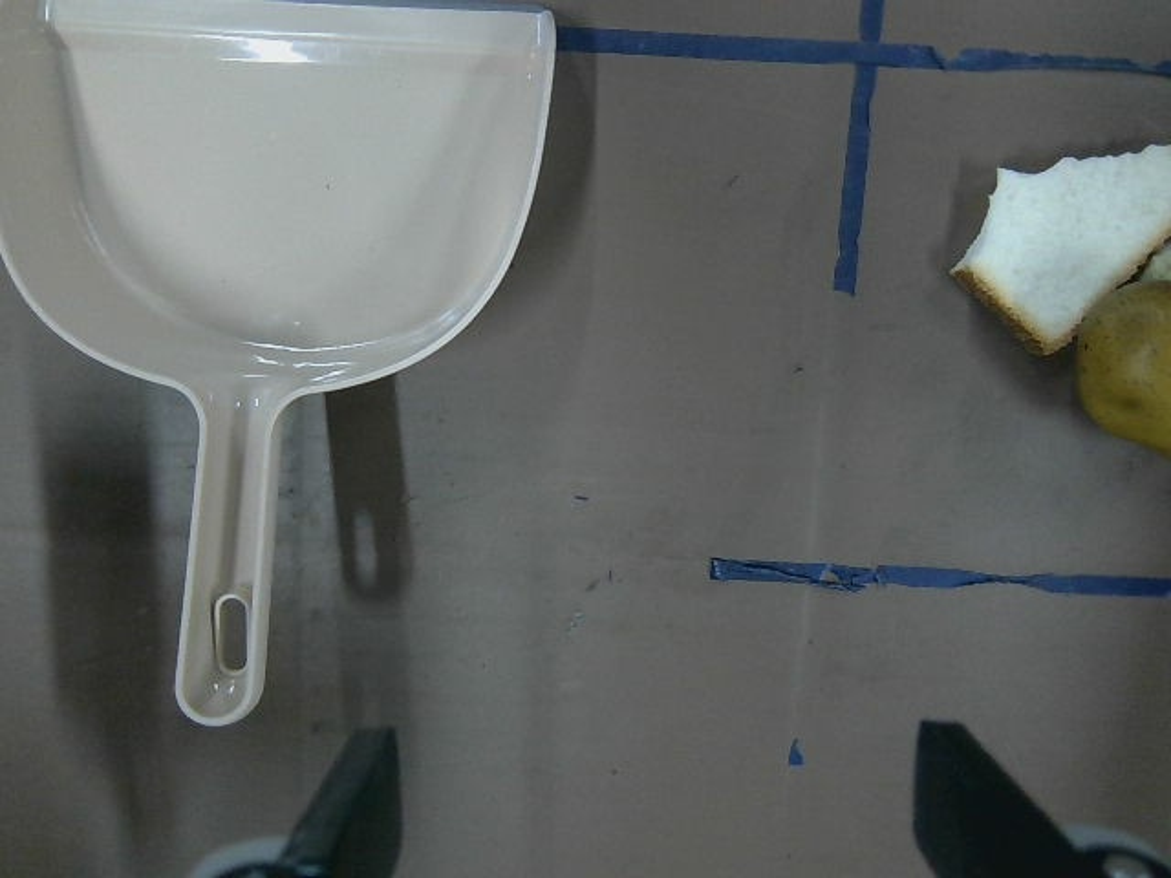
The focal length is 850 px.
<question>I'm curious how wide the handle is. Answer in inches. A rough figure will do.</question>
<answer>about 1 inch</answer>
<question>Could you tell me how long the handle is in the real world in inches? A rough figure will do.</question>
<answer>about 5 inches</answer>
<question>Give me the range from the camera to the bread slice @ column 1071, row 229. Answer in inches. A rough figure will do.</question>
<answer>about 15 inches</answer>
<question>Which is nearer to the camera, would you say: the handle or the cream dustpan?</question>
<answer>the handle</answer>
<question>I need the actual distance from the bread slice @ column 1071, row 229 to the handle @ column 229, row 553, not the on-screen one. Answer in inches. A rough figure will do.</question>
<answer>about 15 inches</answer>
